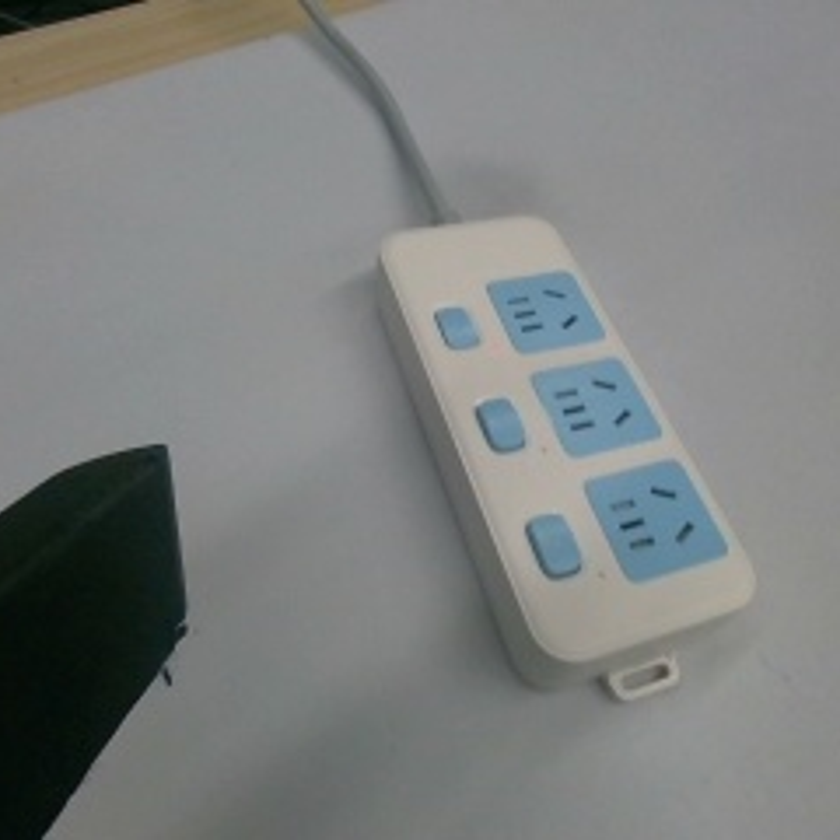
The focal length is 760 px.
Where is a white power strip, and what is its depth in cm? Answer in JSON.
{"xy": [607, 551], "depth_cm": 21.4}
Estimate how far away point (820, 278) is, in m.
0.345
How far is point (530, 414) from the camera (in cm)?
23.8
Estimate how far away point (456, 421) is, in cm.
23.3
